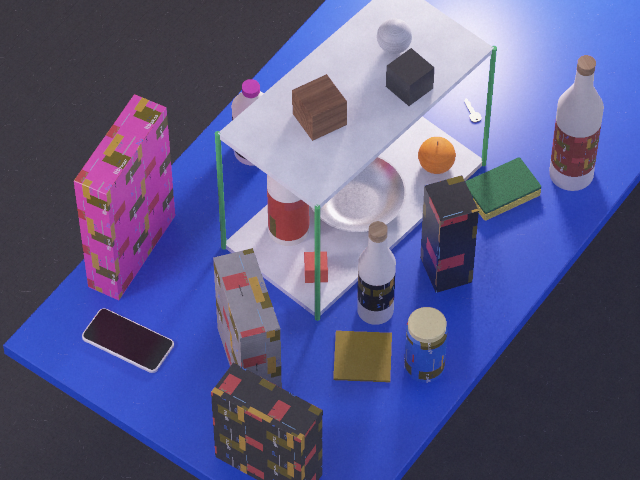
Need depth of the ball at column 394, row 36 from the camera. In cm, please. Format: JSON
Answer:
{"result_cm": 401}
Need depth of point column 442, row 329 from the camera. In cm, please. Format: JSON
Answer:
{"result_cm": 397}
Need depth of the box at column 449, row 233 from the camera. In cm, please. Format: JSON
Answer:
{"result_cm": 404}
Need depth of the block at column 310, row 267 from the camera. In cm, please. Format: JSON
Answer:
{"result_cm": 414}
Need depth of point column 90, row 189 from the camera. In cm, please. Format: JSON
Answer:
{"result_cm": 393}
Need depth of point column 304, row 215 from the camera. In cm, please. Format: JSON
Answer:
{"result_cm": 416}
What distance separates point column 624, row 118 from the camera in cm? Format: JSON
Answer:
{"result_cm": 438}
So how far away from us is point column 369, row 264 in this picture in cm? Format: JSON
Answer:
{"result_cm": 401}
